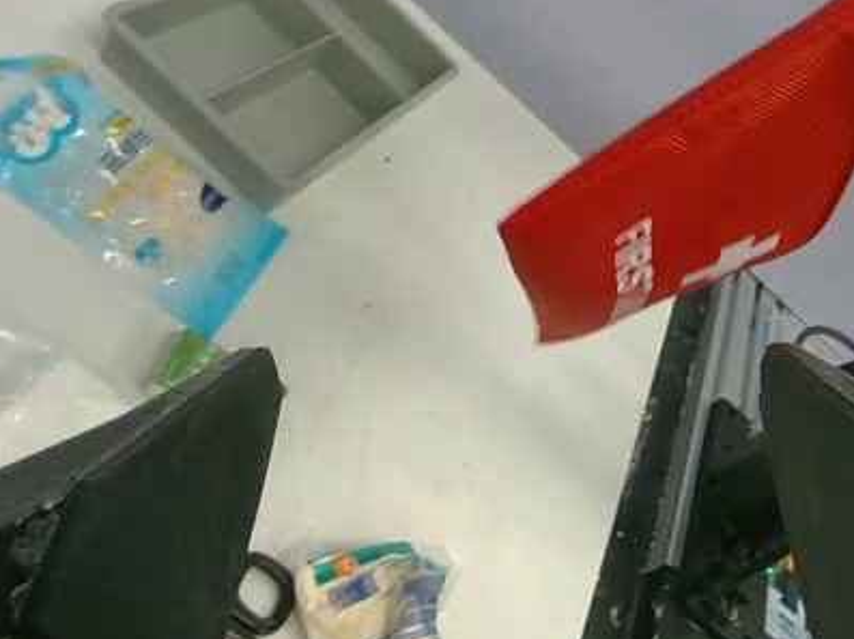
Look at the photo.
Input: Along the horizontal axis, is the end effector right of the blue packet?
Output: Yep
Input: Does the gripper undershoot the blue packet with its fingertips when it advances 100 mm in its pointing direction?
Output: Yep
